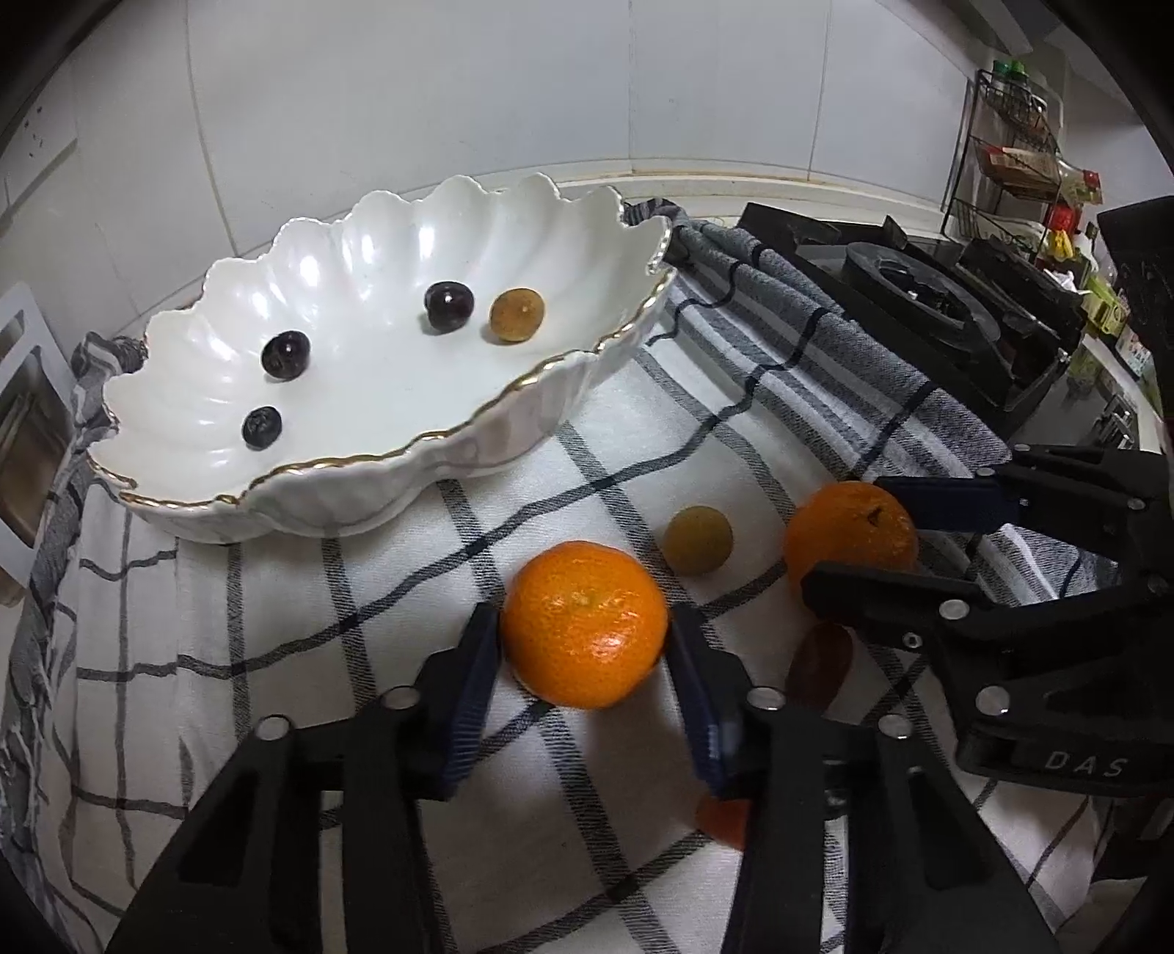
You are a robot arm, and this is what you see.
**From the camera's point of view, is the white scalloped bowl or the tangerine farther away?**
the white scalloped bowl

**From the camera's point of view, is the black gas stove or the checked cloth farther away?**
the black gas stove

**How much is the width of the small greenish-brown fruit?**
25 mm

**Say the depth of the small greenish-brown fruit.**
137 mm

